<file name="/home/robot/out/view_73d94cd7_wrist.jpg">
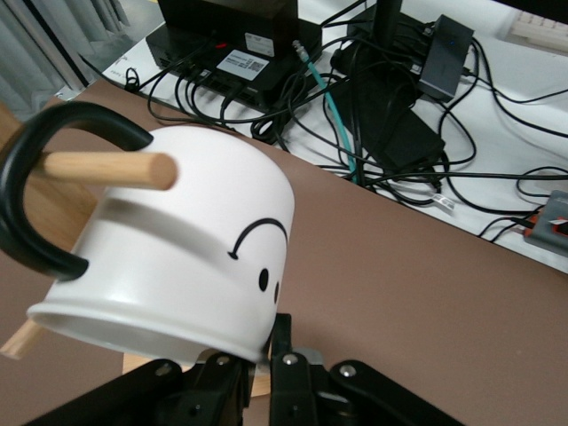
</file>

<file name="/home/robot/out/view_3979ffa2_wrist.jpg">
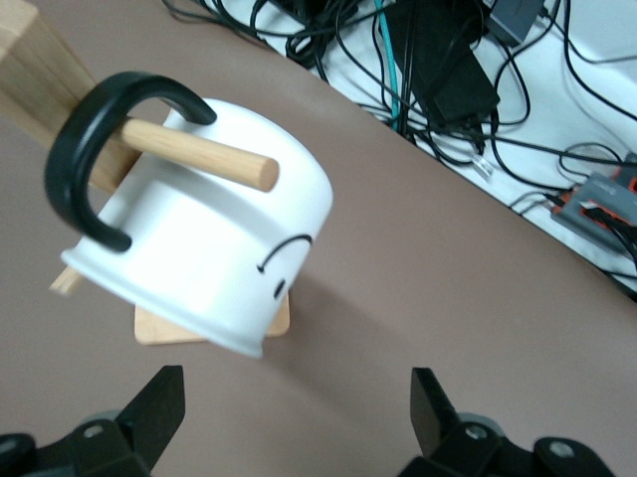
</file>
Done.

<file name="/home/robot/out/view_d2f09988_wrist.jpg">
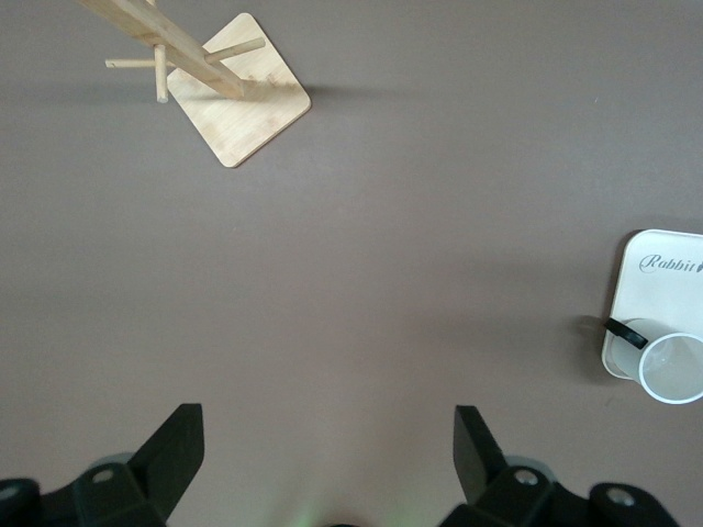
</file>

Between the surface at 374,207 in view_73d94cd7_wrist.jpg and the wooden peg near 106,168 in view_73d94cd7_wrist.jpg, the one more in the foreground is the wooden peg near 106,168 in view_73d94cd7_wrist.jpg.
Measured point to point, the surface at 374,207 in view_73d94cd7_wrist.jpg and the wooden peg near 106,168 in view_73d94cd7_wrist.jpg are 38.9cm apart.
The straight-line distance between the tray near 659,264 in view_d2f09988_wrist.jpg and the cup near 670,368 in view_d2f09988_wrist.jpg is 14.6cm.
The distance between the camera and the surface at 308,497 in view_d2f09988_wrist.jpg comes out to 70.0cm.
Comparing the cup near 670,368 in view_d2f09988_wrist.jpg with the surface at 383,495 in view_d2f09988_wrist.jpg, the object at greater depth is the surface at 383,495 in view_d2f09988_wrist.jpg.
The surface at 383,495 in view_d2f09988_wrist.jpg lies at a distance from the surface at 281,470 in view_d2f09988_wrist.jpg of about 17.2cm.
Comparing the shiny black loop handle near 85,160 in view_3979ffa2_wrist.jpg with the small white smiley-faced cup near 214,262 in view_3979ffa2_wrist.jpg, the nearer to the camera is the shiny black loop handle.
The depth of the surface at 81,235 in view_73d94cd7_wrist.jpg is 12.5cm.
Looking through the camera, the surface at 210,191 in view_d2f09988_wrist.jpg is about 63.9cm away.
